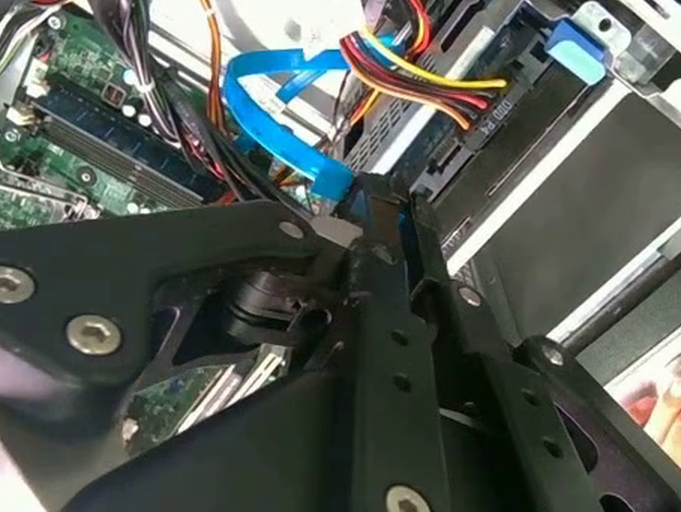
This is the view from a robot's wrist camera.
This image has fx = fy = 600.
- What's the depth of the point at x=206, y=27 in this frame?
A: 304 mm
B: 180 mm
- A: 304 mm
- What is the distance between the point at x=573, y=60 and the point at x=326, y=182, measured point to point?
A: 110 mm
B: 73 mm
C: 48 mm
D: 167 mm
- B: 73 mm
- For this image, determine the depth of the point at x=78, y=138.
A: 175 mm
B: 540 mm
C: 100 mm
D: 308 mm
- D: 308 mm
